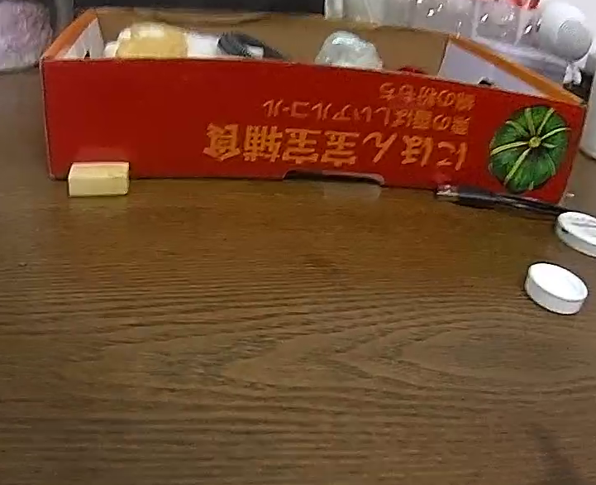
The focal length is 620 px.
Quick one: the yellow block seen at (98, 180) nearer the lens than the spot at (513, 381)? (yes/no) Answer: No
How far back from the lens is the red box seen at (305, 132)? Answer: 33.4 centimeters
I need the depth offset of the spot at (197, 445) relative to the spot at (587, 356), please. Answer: -6.9 centimeters
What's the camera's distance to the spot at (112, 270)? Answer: 24.6 centimeters
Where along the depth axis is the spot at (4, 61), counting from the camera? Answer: 56.8 centimeters
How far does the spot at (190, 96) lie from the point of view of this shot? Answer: 31.2 centimeters
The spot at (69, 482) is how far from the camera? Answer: 15.0 centimeters
